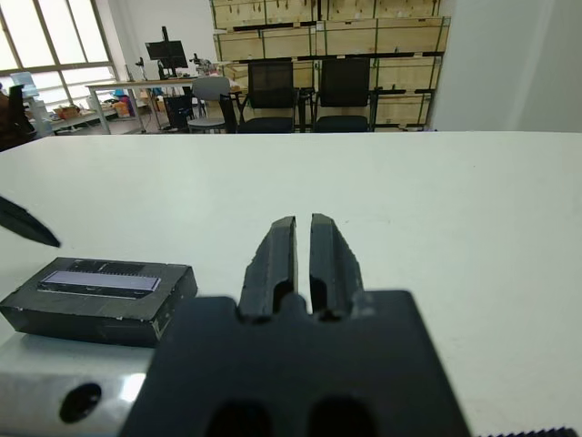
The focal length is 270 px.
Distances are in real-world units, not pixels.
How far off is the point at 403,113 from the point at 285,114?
1127 mm

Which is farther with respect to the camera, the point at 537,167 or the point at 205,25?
the point at 205,25

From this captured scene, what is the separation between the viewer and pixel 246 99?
2441 mm

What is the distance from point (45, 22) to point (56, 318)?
508.5 cm

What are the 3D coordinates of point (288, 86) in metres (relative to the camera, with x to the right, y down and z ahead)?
(-0.104, -1.301, 2.382)

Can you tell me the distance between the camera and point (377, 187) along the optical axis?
0.37 m

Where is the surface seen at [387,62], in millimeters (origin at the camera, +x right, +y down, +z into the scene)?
(785, -1537, 2418)

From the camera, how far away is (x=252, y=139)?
24.05 inches

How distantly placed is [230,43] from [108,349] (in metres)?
3.24

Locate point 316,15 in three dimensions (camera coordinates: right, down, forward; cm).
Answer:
(15.1, -200.6, 247.3)

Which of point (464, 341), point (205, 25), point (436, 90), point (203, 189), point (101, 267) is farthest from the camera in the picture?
point (205, 25)

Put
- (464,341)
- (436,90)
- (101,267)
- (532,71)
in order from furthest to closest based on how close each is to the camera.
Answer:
(436,90), (532,71), (101,267), (464,341)

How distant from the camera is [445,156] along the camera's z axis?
468mm

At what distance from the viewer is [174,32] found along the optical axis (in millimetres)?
3458

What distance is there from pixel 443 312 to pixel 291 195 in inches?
9.12

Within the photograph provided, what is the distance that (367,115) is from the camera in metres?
2.52

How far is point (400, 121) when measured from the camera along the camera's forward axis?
263.2 cm

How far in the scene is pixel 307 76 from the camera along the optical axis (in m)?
2.60

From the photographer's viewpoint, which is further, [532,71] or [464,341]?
[532,71]

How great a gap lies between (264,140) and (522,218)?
484 millimetres

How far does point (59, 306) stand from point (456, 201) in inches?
15.36

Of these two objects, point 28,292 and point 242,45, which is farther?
point 242,45

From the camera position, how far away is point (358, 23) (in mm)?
2346
